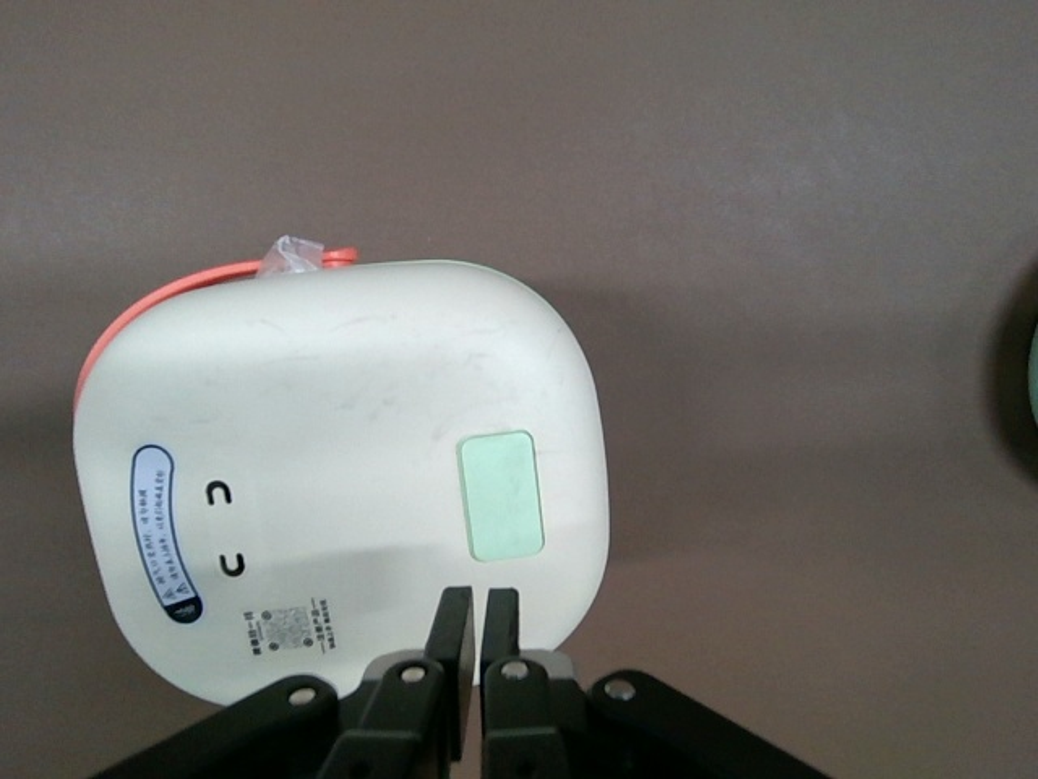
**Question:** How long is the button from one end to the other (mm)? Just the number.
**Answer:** 45

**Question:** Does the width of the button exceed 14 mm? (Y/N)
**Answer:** Y.

